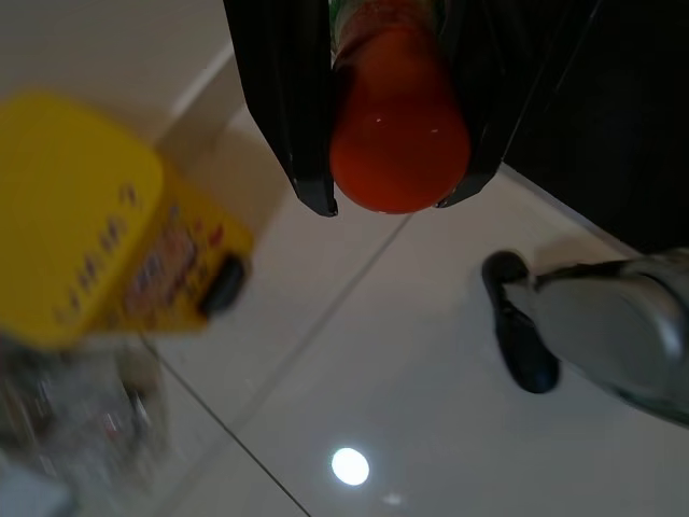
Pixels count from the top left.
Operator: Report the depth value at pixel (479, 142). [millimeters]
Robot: 74 mm.
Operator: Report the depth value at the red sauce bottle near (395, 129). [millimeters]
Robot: 69 mm.
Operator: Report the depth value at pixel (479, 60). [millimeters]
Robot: 69 mm.
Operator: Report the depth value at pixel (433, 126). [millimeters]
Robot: 69 mm.
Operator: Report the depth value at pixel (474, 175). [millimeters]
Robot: 79 mm.
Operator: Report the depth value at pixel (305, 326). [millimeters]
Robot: 647 mm.
